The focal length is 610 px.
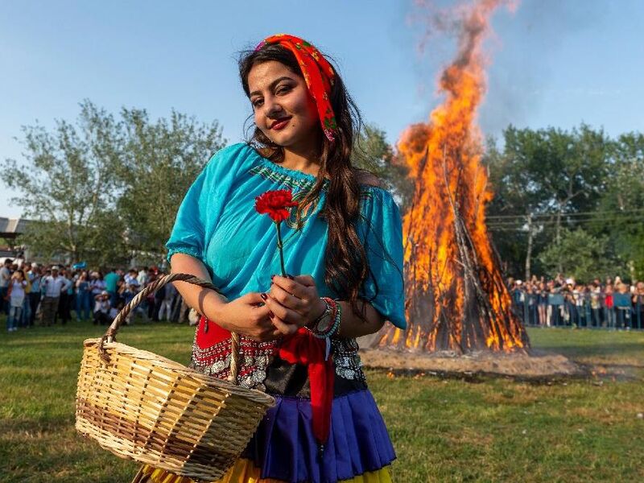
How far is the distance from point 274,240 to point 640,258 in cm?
4709

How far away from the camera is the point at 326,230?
1.94 meters

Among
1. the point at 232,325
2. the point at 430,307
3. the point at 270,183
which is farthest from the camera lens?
the point at 430,307

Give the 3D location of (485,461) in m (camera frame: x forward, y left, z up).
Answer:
(5.04, -1.35, -1.82)

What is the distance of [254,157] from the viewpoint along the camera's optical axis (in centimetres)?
215

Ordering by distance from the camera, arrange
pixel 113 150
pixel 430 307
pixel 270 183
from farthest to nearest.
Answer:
pixel 113 150, pixel 430 307, pixel 270 183

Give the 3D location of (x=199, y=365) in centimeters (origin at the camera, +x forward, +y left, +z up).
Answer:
(193, 39, -39)

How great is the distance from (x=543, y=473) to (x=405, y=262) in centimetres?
672

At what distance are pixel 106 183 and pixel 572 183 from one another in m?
49.3

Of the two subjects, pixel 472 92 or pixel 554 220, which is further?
pixel 554 220

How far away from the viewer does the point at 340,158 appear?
2096mm

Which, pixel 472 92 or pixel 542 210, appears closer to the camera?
pixel 472 92

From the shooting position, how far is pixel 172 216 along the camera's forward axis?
3053 centimetres

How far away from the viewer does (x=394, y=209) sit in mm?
2057

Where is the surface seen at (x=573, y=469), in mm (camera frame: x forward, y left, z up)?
(4988, -2058, -1867)

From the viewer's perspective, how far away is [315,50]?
2.10m

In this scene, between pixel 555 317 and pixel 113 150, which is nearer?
pixel 555 317

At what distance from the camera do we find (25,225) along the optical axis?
107 feet

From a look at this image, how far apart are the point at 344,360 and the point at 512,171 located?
221ft

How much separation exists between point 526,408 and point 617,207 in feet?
188

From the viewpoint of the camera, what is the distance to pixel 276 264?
1.87 m

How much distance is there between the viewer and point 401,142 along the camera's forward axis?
12.5 metres

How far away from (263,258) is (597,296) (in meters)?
24.5
